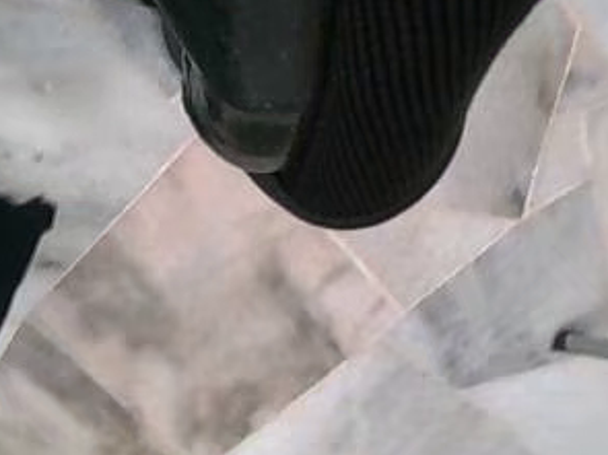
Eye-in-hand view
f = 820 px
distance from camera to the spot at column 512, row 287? 88.0cm
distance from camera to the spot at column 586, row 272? 87.2cm
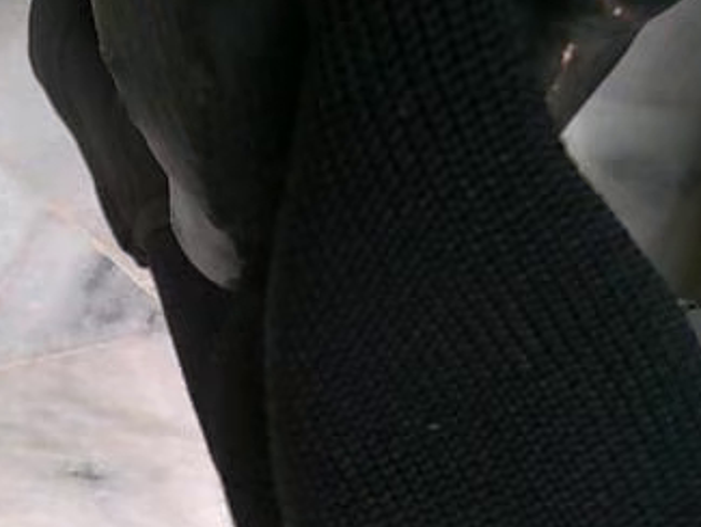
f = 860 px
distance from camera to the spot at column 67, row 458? 91.6cm
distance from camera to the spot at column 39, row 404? 88.7cm
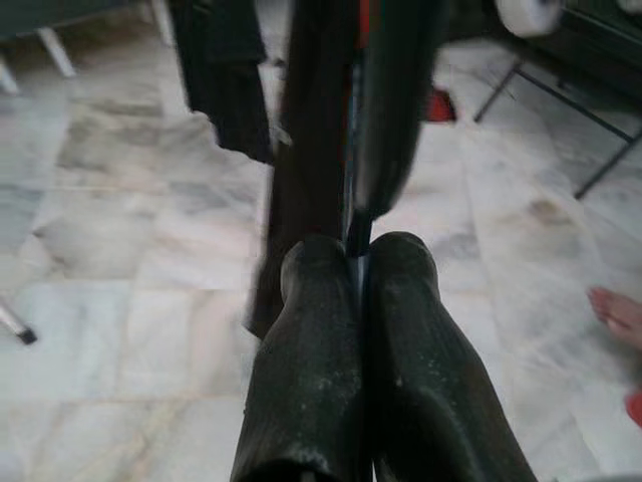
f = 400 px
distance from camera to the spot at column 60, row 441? 75.1cm
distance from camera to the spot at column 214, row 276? 95.1cm
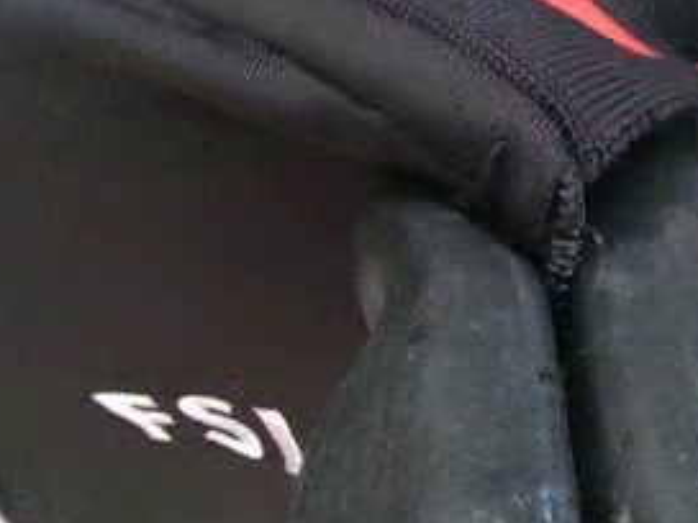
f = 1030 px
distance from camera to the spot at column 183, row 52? 11.0cm
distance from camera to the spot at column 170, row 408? 20.9cm
